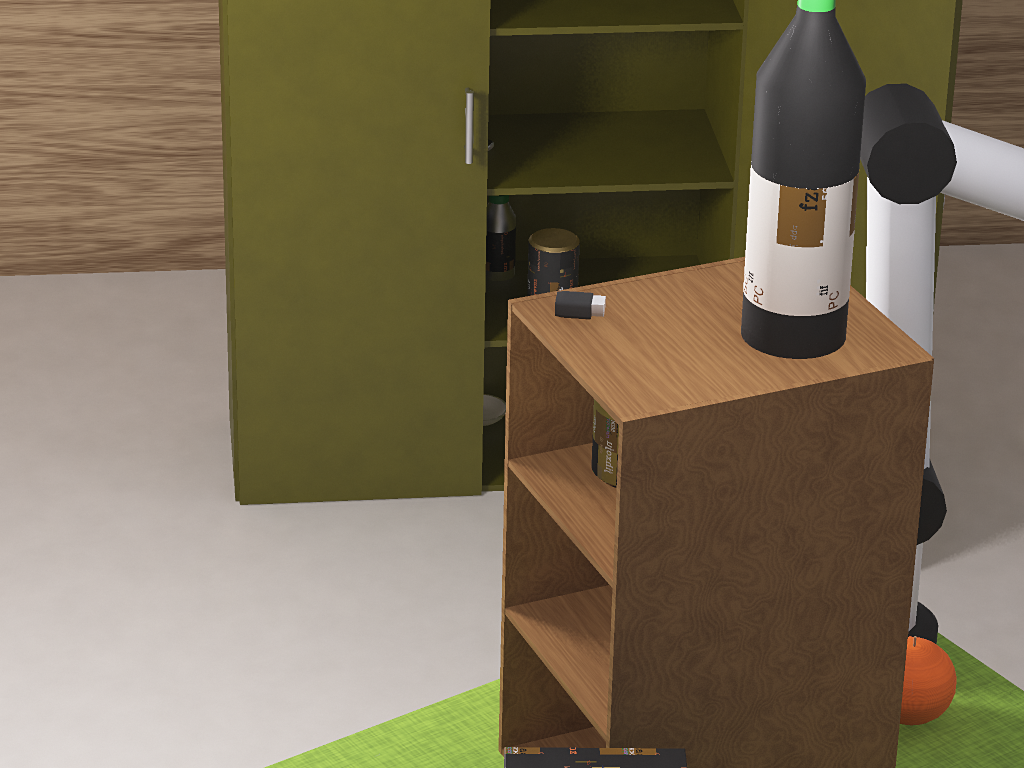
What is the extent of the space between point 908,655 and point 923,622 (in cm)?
13.1

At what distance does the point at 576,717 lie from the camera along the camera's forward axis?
2.954m

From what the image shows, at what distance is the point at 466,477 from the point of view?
4.658 metres

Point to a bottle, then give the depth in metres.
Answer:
[803,189], 2.562 metres

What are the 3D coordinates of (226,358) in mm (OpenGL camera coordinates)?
(-450, 40, -5036)

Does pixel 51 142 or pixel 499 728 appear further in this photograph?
pixel 51 142

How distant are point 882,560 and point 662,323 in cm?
27.7

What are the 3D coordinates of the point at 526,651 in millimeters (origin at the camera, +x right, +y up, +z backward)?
(13, -242, -2894)

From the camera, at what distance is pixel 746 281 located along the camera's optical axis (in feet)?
8.660

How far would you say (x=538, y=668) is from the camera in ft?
9.542

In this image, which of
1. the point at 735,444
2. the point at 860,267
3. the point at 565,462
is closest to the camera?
the point at 735,444

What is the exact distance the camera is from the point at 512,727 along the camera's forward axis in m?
2.928

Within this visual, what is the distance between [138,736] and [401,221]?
2.696 feet

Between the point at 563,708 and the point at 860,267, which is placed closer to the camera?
the point at 563,708

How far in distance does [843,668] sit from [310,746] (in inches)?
58.41

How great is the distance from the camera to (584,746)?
2.940 meters

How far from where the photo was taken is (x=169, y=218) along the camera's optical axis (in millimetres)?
5255

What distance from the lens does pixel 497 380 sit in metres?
4.894
